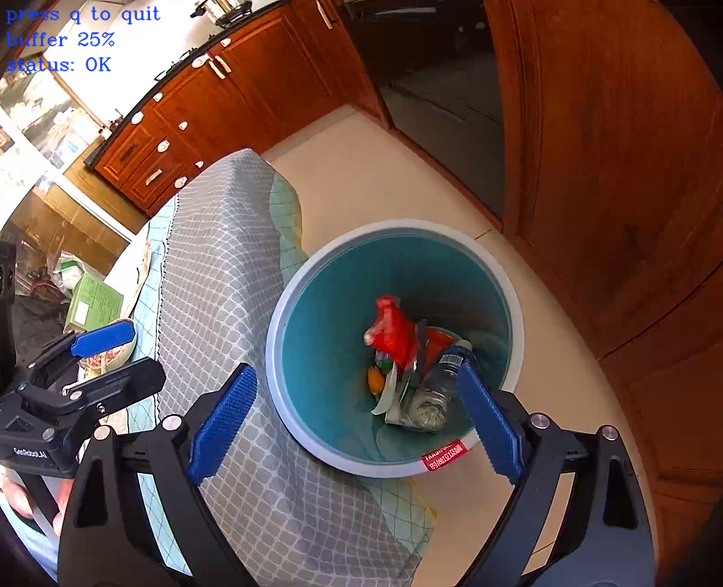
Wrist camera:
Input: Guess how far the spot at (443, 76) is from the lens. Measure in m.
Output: 0.381 m.
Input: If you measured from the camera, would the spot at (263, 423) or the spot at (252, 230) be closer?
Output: The spot at (263, 423).
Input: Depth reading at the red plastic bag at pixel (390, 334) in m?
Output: 0.285 m.
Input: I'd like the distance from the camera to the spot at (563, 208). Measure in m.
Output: 0.319 m.
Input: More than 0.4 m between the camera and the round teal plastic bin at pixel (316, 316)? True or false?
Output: False.
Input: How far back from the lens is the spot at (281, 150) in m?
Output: 1.247 m.
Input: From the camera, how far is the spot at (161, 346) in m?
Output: 0.253 m.
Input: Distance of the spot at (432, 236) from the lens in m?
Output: 0.250 m.
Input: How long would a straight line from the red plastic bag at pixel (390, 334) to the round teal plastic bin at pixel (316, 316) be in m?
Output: 0.083 m.
